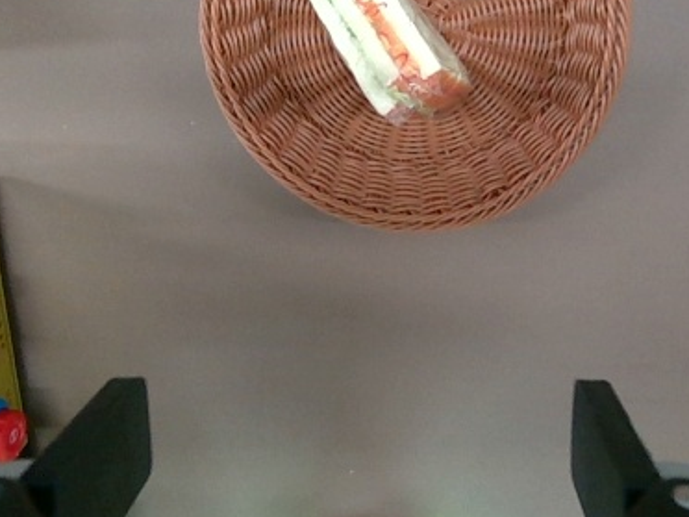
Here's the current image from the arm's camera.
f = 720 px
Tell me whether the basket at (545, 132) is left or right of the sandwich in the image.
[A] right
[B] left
[A] right
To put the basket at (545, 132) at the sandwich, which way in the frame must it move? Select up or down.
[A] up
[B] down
[A] up
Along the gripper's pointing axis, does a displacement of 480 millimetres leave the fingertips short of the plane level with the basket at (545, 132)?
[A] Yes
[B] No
[B] No
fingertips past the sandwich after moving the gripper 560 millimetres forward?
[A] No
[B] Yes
[B] Yes
